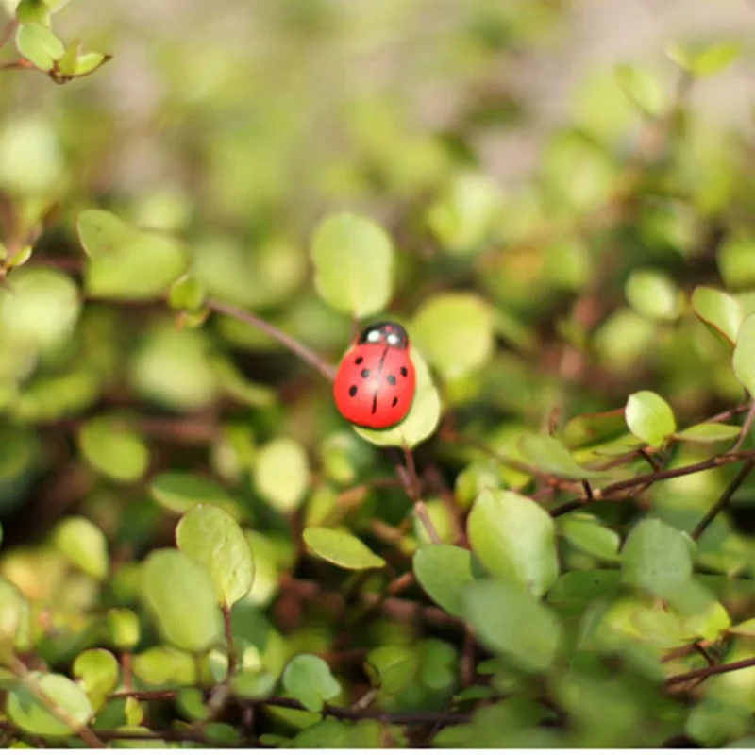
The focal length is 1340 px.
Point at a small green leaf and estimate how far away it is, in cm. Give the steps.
Location: (514, 539)
Endpoints: (479, 494), (550, 585)
Apparent span = sqrt((550 - 479)^2 + (585 - 494)^2) = 115 px
True span ≈ 1.2 cm
Distance = focal length * true span / apparent span = 1340 * 1.2 / 115 = 14.0 cm
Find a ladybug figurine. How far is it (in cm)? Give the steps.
Location: (377, 377)
Endpoints: (366, 427), (388, 322)
Apparent span = sqrt((388 - 366)^2 + (427 - 322)^2) = 107 px
True span ≈ 1.3 cm
Distance = focal length * true span / apparent span = 1340 * 1.3 / 107 = 16.3 cm
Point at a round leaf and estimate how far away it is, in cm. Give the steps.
Location: (353, 264)
Endpoints: (339, 213), (366, 316)
Apparent span = sqrt((366 - 339)^2 + (316 - 213)^2) = 106 px
True span ≈ 1.4 cm
Distance = focal length * true span / apparent span = 1340 * 1.4 / 106 = 17.7 cm
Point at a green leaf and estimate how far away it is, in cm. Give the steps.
Location: (127, 259)
Endpoints: (78, 237), (176, 278)
Apparent span = sqrt((176 - 78)^2 + (278 - 237)^2) = 106 px
True span ≈ 1.3 cm
Distance = focal length * true span / apparent span = 1340 * 1.3 / 106 = 16.4 cm
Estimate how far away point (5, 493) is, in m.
0.211
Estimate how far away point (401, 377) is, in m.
0.160
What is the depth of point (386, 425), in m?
0.159
